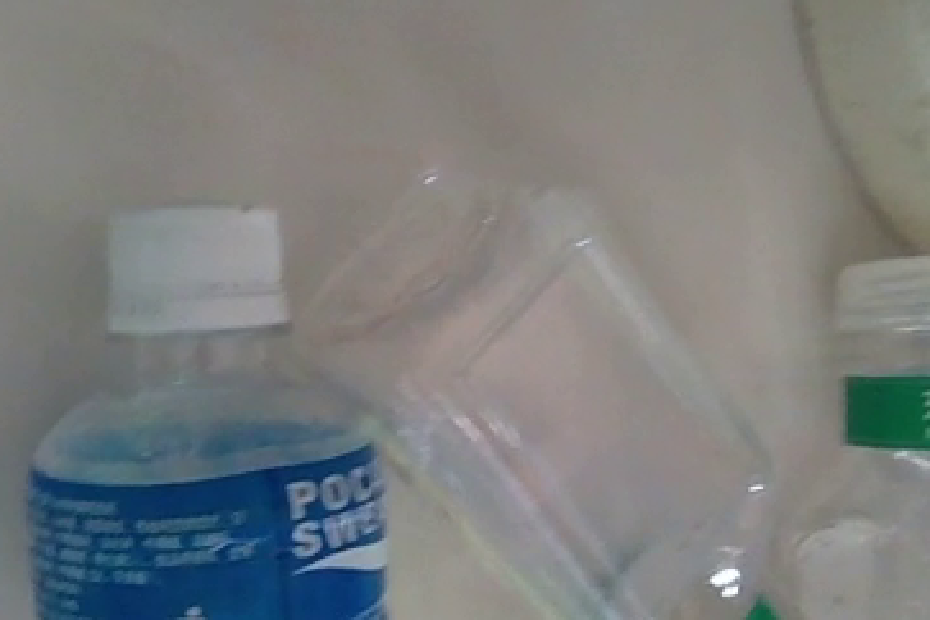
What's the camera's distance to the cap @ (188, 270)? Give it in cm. 16.5cm
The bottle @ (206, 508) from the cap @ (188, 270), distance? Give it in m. 0.040m
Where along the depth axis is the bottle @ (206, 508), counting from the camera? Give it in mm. 156mm
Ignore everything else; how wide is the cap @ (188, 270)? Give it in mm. 29mm
